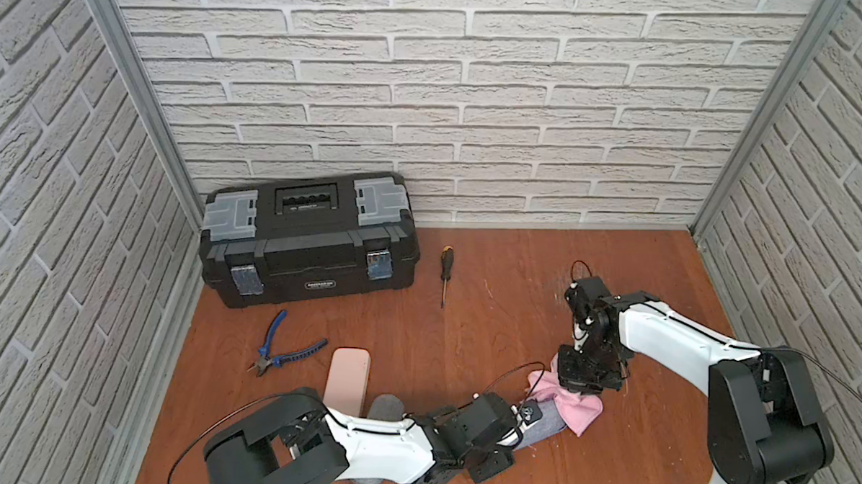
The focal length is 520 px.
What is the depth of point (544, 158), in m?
1.126
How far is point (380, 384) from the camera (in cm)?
97.6
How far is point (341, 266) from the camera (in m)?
1.000
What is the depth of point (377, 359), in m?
1.012
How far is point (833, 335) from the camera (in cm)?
85.9
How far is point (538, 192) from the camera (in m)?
1.203
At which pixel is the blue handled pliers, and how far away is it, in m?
(264, 361), 0.983 m
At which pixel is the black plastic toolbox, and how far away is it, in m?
(352, 234), 0.971 m
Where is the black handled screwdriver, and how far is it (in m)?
(447, 255), 1.149 m
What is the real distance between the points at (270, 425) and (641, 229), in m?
1.015
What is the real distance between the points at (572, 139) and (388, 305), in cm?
51.9
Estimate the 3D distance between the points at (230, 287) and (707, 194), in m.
1.053
